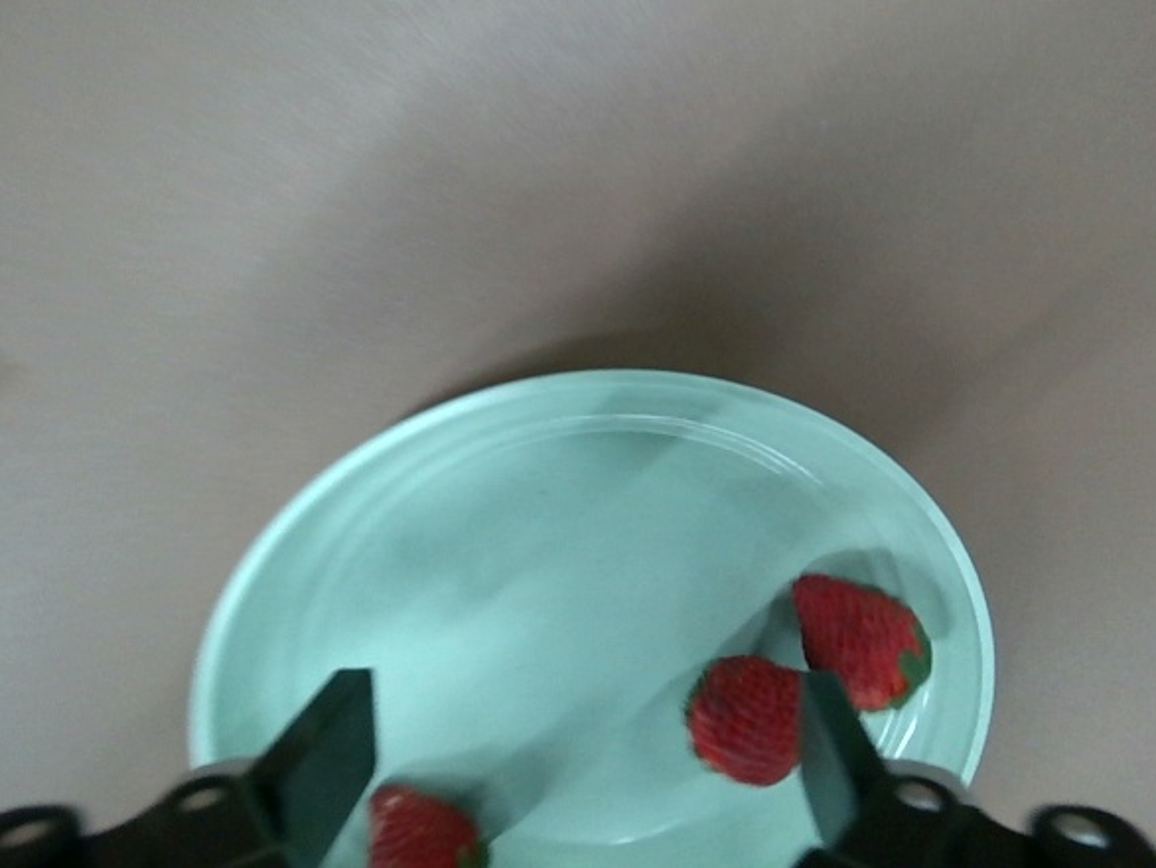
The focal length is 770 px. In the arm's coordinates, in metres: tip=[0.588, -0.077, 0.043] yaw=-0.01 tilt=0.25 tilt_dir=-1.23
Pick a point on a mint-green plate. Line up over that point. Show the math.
Mint-green plate: at (537, 557)
Spot straight below the gripper: (584, 592)
Error right in the picture ≈ -0.011 m
Error up in the picture ≈ 0.012 m
Picture right, in the arm's axes = (cos(yaw), sin(yaw)) = (cos(-0.01), sin(-0.01)) = (1.000, -0.010)
Picture up, in the arm's axes = (-sin(yaw), cos(yaw)) = (0.010, 1.000)
Move = error right · picture right + error up · picture up = -0.011 · (1.000, -0.010) + 0.012 · (0.010, 1.000) = (-0.011, 0.012) m
Target = tip + move = (0.588, -0.077) + (-0.011, 0.012) = (0.577, -0.065) m
Length of the move = √((-0.011)² + 0.012²) = 0.016 m
Lined up before moving (within 0.02 m)? 0.016 < 0.02, so yes
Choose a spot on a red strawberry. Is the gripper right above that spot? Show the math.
Red strawberry: at (742, 701)
Spot straight below the gripper: (584, 592)
Error right in the picture ≈ 0.037 m
Error up in the picture ≈ -0.017 m
Picture right, in the arm's axes = (cos(yaw), sin(yaw)) = (cos(-0.01), sin(-0.01)) = (1.000, -0.010)
Picture up, in the arm's axes = (-sin(yaw), cos(yaw)) = (0.010, 1.000)
Move = error right · picture right + error up · picture up = 0.037 · (1.000, -0.010) + (-0.017) · (0.010, 1.000) = (0.037, -0.017) m
Target = tip + move = (0.588, -0.077) + (0.037, -0.017) = (0.625, -0.094) m
Length of the move = √(0.037² + (-0.017)²) = 0.041 m
Lined up (within 0.02 m)? 0.041 ≥ 0.02, so no
